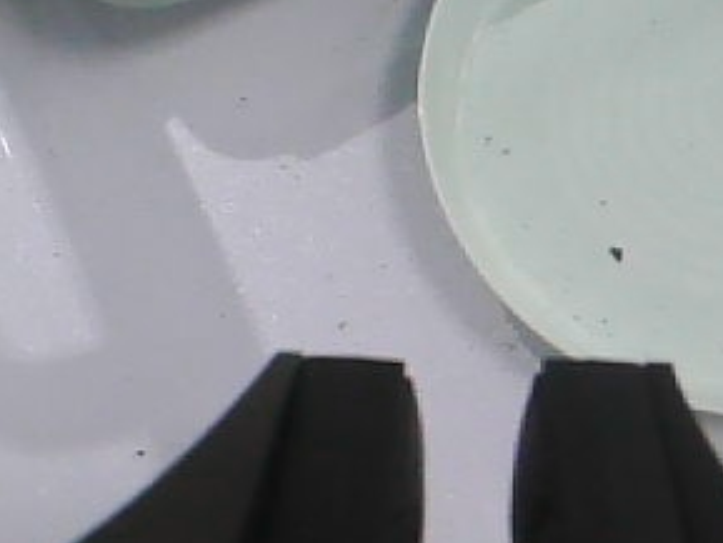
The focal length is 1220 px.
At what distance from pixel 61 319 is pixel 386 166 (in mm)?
102

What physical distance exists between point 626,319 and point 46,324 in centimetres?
16.3

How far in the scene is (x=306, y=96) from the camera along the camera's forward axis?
0.372 metres

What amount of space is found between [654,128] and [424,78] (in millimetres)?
68

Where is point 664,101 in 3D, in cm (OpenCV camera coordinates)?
(8.8, -4.9, 34.8)

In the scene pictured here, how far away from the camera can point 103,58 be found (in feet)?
1.262

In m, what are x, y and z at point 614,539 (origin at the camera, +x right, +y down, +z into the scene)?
(0.018, 0.019, 0.087)

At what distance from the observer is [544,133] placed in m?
0.351

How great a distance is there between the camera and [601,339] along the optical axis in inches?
13.00

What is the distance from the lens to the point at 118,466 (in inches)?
13.62

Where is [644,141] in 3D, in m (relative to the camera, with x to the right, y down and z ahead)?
(0.081, -0.037, 0.346)

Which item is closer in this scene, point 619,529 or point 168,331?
point 619,529

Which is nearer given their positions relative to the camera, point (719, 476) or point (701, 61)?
point (719, 476)

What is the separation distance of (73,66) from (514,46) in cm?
13.6

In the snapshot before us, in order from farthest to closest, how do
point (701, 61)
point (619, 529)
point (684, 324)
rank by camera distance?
point (701, 61)
point (684, 324)
point (619, 529)

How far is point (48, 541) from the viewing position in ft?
1.124

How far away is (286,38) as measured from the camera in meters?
0.378

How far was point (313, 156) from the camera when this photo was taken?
365mm

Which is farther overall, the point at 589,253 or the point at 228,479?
the point at 589,253

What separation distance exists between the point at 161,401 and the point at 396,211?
8.4 centimetres

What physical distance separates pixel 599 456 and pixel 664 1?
0.286 metres

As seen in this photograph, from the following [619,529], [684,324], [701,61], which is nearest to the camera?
[619,529]

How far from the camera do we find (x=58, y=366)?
0.357 metres
